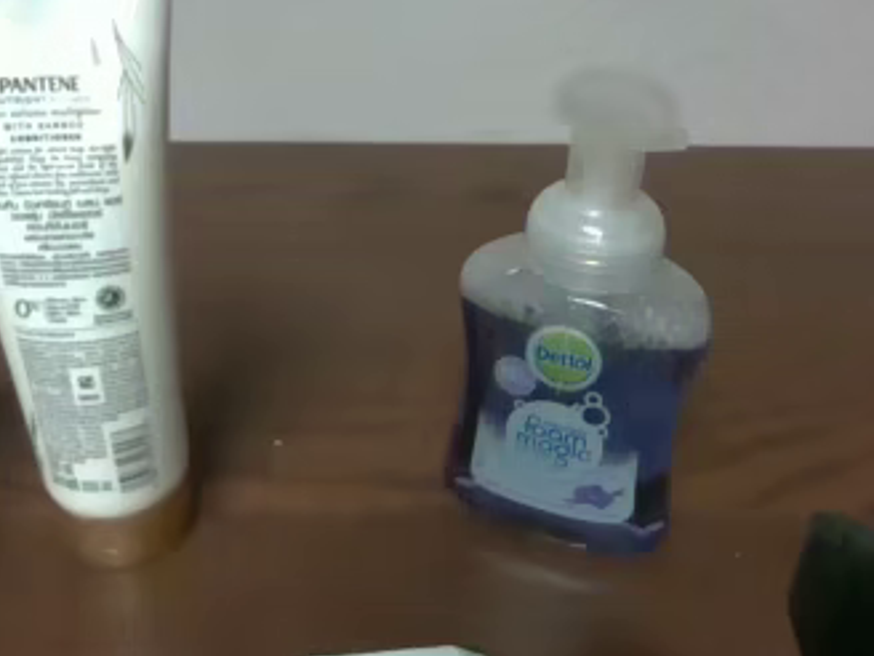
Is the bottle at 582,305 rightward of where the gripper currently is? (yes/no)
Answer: yes
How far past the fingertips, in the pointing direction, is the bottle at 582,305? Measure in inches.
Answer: about 6.6in
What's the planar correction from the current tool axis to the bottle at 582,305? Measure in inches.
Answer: right: 2.6in, down: 2.1in
